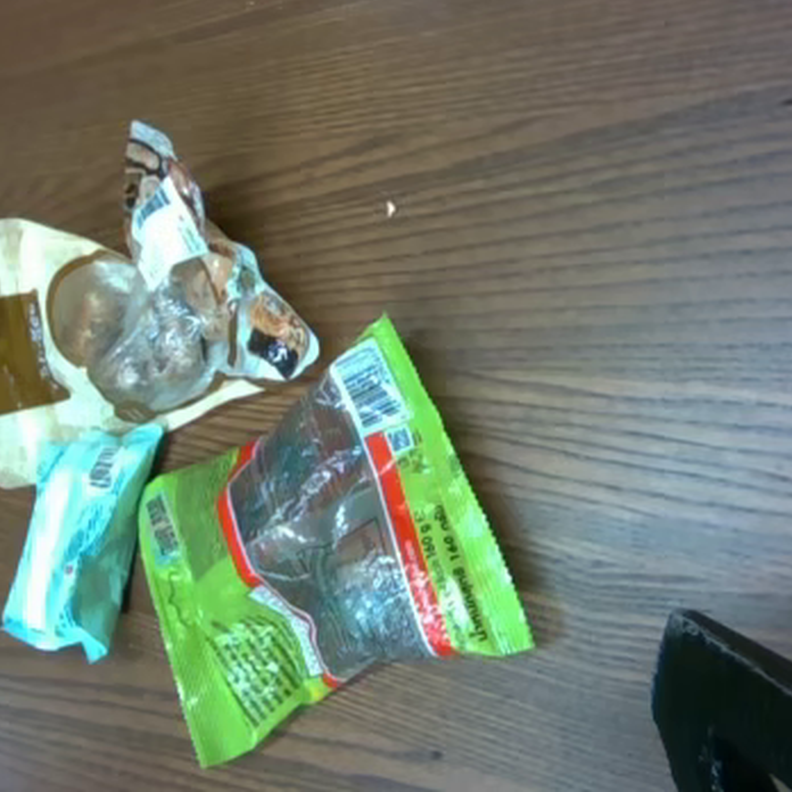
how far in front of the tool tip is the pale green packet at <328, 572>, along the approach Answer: About 17 cm.
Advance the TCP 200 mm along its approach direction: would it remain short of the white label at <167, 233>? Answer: Yes.
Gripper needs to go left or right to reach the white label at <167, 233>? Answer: Left.
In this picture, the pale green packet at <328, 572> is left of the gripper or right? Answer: Right.
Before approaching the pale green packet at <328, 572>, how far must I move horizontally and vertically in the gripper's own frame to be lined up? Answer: 1 cm to the right and 13 cm down.
